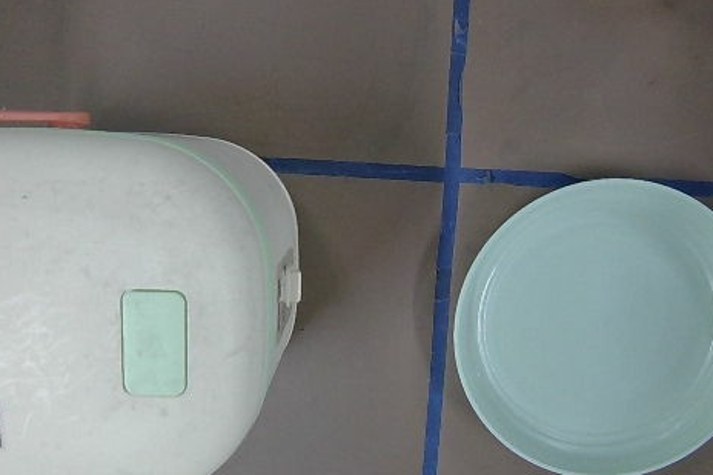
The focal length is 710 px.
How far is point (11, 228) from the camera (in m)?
0.283
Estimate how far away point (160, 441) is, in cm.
30.0
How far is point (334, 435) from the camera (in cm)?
49.6
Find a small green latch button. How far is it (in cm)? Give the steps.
Location: (154, 314)
Endpoints: (154, 291), (154, 395)
Span in the image = 395 - 291 = 104 px
Actual span ≈ 4.4 cm
Depth = focal length × actual span / span in the image = 710 × 4.4 / 104 = 30.0 cm
